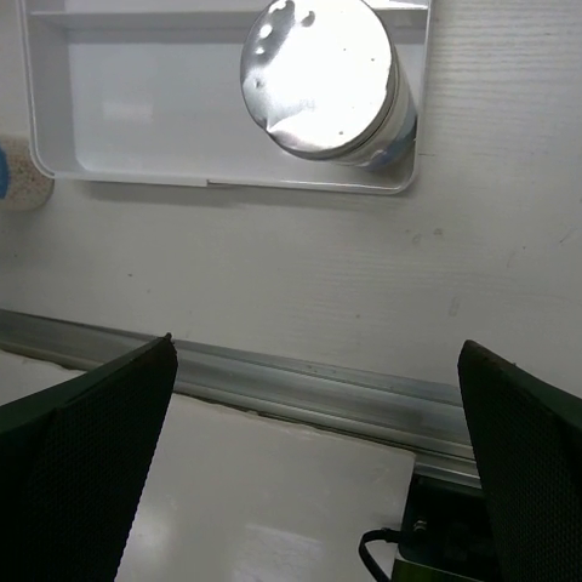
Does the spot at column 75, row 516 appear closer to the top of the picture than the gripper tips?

No.

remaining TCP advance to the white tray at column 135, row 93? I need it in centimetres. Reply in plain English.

Ignoring sideways offset, the white tray at column 135, row 93 is ahead of the fingertips along the gripper's pointing direction by 24.8 centimetres.

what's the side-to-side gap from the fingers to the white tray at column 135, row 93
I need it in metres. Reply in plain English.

Lining my fingers up with the white tray at column 135, row 93 takes a sideways move of 0.141 metres left.

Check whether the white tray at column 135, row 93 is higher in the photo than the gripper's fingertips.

Yes.

